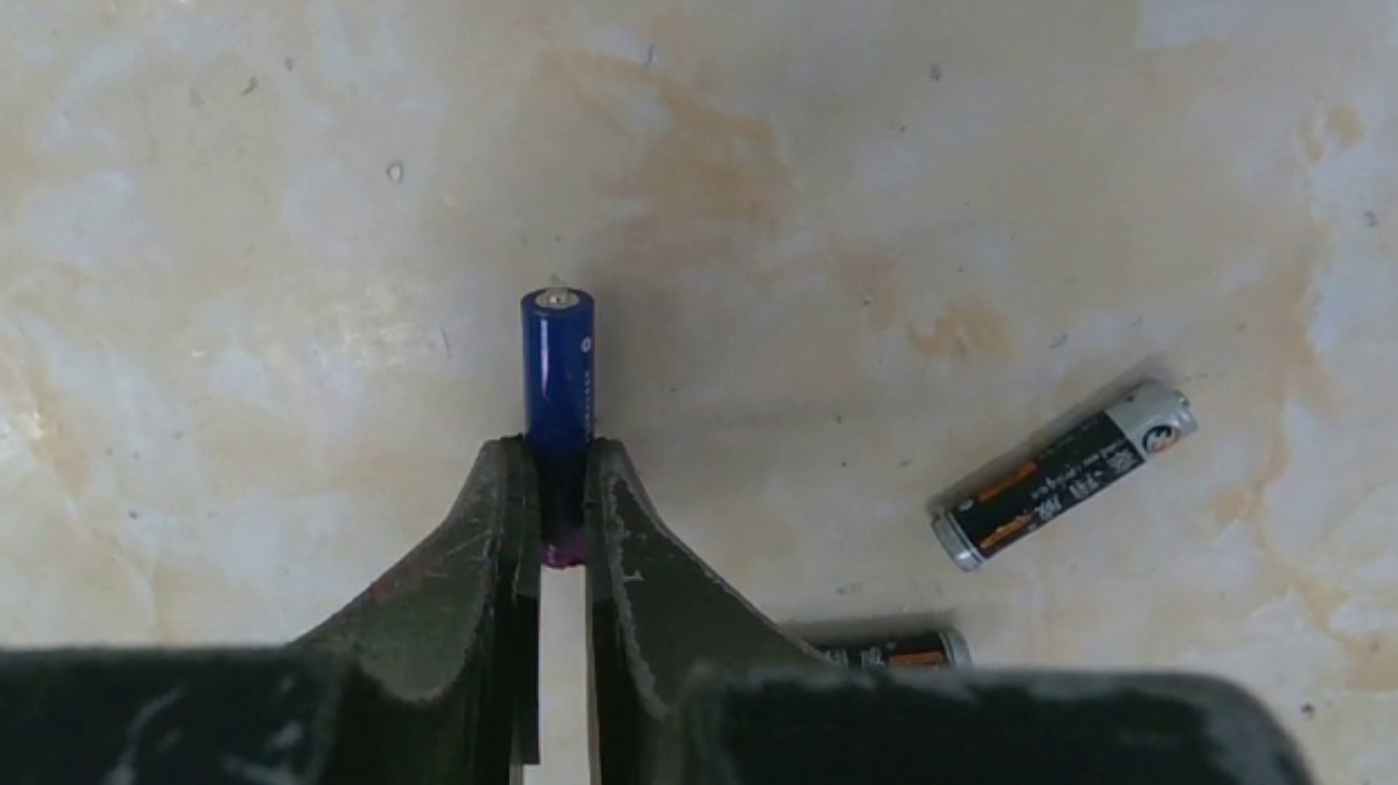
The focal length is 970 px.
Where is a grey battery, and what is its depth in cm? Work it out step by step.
Pixel: (1062, 476)
Endpoints: (941, 542), (1179, 393)
Apparent span = √((1179 − 941)² + (542 − 393)²) = 281 px
Actual span ≈ 4.3 cm
Distance from the camera = focal length × actual span / apparent span = 970 × 4.3 / 281 = 14.8 cm
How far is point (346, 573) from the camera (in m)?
0.167
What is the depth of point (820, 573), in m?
0.168
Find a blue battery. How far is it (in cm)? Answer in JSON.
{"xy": [557, 366], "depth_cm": 13.7}
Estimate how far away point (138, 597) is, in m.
0.169
